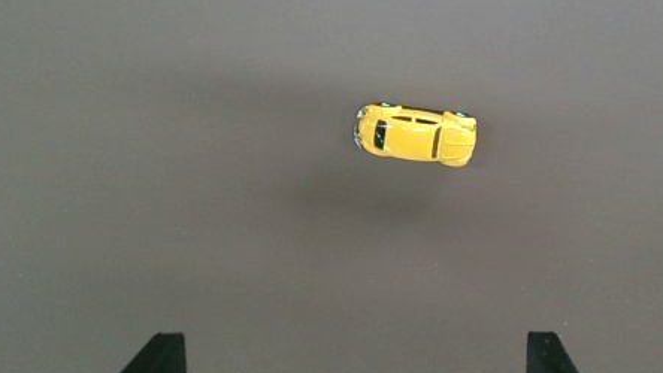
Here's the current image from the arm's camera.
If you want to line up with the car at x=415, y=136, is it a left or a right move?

Right.

